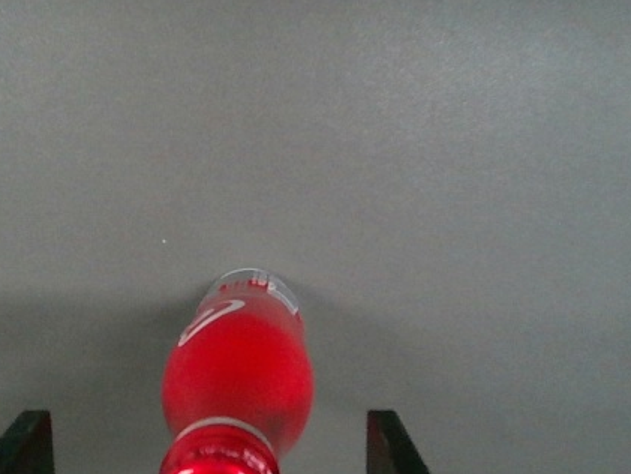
(1) Work out how much the end effector should move sideways and vertically to point at the upright coke bottle at <236, 383>.
Solution: Right 0.9 centimetres / up 0.5 centimetres.
(2) Please report the distance between the lens and the upright coke bottle at <236, 383>.
(1) 33.8 centimetres (2) 16.9 centimetres
Solution: 2
